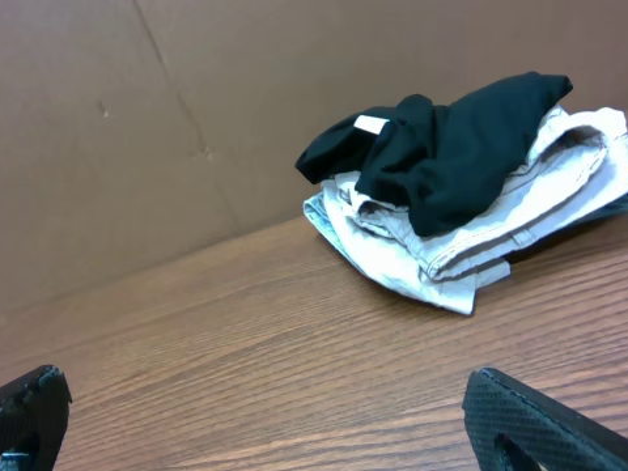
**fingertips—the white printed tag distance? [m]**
0.351

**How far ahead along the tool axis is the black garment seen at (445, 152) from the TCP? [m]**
0.295

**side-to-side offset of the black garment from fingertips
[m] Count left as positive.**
-0.155

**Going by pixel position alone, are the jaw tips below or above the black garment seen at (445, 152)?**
below

